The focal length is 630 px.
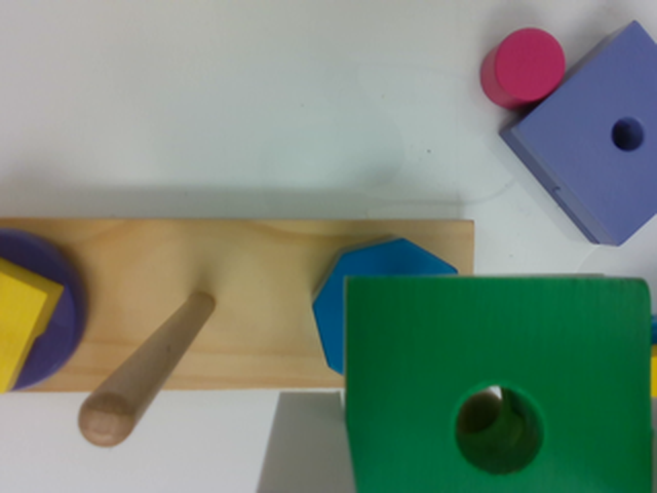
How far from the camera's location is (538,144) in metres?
0.30

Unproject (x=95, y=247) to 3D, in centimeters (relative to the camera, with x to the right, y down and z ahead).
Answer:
(-11.3, 0.1, 30.6)

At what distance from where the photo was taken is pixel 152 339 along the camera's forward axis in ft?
0.69

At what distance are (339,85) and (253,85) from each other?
0.04 meters

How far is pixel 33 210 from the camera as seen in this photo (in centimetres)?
32.0

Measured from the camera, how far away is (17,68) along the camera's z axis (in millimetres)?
315

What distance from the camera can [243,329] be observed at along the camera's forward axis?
0.31 meters

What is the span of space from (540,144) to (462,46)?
6.7 centimetres

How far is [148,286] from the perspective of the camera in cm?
31.0

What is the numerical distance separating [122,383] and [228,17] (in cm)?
21.5

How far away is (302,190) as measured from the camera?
0.33 metres

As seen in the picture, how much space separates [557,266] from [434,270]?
0.289ft

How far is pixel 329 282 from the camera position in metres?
0.28

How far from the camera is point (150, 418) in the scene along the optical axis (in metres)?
0.33

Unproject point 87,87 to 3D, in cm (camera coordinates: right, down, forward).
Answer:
(-12.1, -7.9, 31.7)

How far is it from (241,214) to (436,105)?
115mm

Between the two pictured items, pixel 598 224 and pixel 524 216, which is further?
pixel 524 216

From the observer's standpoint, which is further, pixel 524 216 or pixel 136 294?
pixel 524 216

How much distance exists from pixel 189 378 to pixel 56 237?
9.4 centimetres

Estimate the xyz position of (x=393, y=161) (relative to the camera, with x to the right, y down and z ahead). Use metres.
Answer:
(0.033, -0.044, 0.327)
